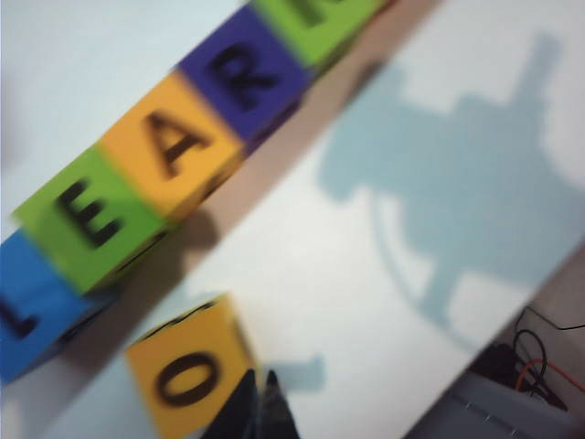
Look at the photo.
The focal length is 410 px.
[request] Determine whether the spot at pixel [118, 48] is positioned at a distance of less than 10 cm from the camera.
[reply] no
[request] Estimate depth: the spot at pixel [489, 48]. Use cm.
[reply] ~27.7 cm
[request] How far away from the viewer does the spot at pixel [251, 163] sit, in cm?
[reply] ~25.9 cm
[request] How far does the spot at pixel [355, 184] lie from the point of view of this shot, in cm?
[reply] ~26.6 cm
